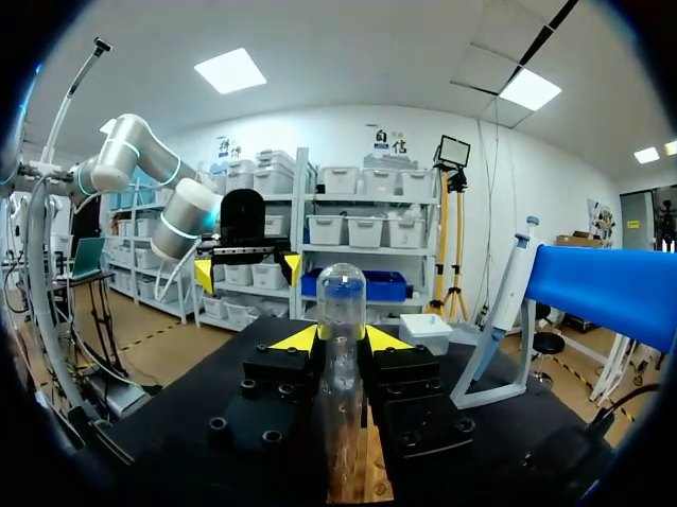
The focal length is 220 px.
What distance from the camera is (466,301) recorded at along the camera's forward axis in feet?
7.169

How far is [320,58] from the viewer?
1449 mm

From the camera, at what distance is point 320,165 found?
2.314 meters

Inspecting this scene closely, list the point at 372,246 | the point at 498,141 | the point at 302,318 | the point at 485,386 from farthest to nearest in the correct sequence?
the point at 498,141 > the point at 302,318 > the point at 372,246 > the point at 485,386

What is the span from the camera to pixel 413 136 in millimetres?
2177

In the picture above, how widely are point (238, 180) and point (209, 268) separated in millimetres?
1994

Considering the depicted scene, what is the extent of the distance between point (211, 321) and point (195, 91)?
261.3cm

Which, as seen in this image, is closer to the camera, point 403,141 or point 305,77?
point 305,77

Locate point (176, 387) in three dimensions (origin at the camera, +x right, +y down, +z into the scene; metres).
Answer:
(-0.288, 0.241, 0.265)

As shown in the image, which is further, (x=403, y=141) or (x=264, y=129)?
(x=264, y=129)

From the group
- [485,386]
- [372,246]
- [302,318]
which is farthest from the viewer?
[302,318]

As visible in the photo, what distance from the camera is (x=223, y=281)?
81.11 inches

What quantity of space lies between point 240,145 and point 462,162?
2513 millimetres

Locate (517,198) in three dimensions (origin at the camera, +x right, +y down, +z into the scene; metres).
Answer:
(2.207, -0.658, 2.053)

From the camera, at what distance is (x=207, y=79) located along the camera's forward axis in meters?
1.458

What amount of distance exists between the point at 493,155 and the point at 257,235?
9.567 ft

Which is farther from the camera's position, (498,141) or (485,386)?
(498,141)

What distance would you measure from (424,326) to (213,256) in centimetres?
46.5

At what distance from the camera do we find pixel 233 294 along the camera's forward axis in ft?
7.415

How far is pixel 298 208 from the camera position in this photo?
5.974 ft

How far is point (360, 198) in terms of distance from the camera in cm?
174.6

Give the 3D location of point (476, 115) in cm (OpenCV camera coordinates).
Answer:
(170.8, -170.1, 197.8)

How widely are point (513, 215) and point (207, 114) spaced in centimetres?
416.7
